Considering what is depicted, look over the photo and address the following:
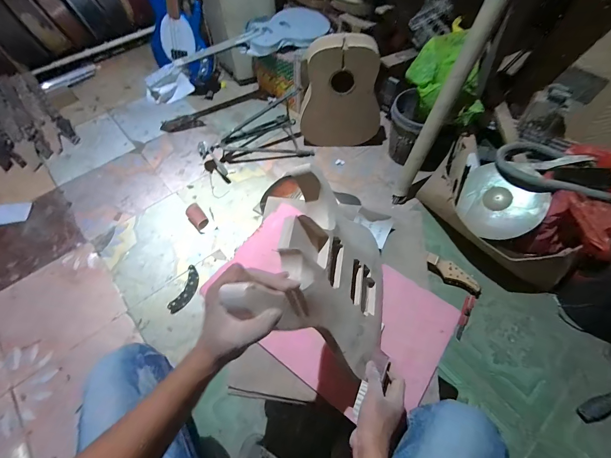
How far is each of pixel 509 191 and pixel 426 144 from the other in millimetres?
337

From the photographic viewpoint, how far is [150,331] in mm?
1065

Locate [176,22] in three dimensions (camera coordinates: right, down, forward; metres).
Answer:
(-0.630, -1.007, 1.426)

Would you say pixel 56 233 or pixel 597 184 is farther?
pixel 56 233

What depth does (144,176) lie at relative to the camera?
1406 mm

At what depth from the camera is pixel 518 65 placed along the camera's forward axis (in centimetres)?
116.9

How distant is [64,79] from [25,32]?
0.25 m

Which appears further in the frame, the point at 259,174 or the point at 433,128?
the point at 259,174

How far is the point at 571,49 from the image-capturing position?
1.09 m

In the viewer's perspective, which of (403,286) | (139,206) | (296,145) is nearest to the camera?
(403,286)

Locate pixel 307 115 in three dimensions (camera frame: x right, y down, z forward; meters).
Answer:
(0.011, -0.532, 1.375)

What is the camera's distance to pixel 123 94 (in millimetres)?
1762

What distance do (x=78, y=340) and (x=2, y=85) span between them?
152.0 centimetres

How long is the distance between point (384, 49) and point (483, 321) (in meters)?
1.25

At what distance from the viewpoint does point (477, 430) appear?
446 millimetres

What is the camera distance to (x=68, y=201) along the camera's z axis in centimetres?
133.5

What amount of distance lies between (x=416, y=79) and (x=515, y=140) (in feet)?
1.56

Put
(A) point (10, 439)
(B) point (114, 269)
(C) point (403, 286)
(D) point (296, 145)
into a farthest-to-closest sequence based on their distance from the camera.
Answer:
1. (D) point (296, 145)
2. (B) point (114, 269)
3. (A) point (10, 439)
4. (C) point (403, 286)

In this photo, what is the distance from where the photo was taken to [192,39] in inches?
58.77

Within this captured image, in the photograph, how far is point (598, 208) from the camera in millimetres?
939

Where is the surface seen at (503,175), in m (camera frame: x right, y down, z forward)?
(0.707, -0.191, 1.044)

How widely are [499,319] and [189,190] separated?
1388 millimetres
